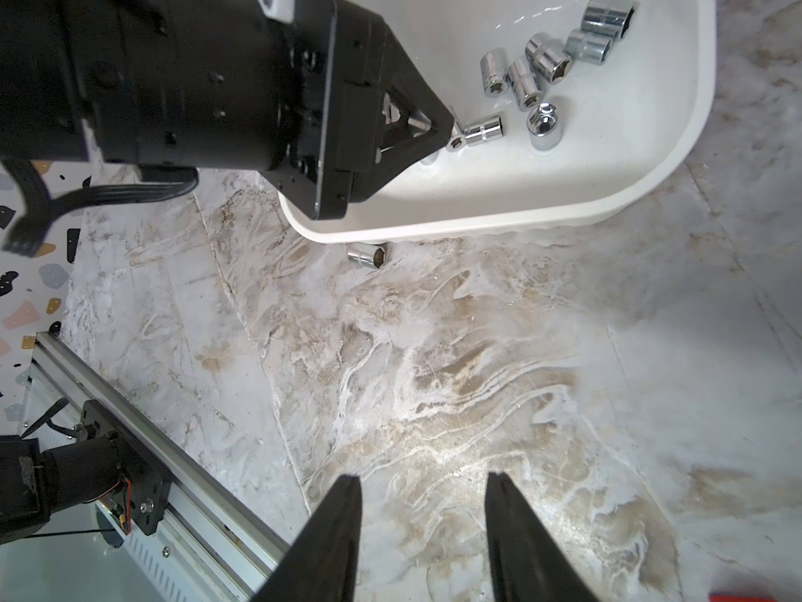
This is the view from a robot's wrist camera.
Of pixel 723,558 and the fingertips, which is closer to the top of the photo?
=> the fingertips
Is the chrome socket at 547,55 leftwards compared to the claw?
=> no
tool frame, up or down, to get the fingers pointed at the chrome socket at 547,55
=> up
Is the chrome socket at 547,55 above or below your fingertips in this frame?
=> above
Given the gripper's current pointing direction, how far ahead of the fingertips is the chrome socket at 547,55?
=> 0.192 metres
